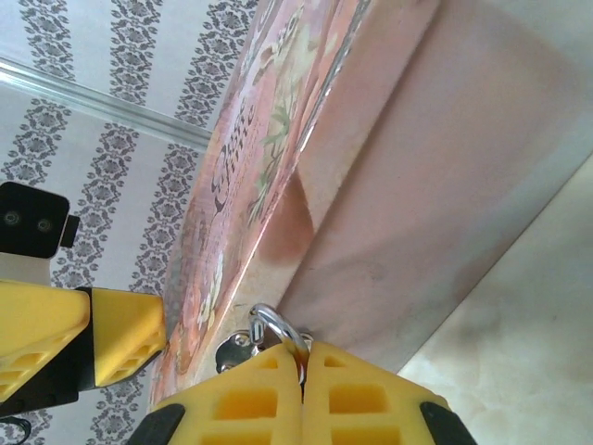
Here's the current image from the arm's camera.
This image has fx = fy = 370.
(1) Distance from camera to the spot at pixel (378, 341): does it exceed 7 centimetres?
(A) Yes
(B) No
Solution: (A)
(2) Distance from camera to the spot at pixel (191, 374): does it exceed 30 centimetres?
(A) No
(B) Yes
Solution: (A)
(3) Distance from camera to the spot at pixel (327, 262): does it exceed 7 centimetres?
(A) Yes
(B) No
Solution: (A)
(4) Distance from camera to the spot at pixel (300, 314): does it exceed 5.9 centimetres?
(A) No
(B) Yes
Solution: (B)
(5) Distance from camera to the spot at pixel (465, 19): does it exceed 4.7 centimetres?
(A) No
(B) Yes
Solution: (B)
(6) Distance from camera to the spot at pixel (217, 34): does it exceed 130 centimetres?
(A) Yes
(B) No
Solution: (B)
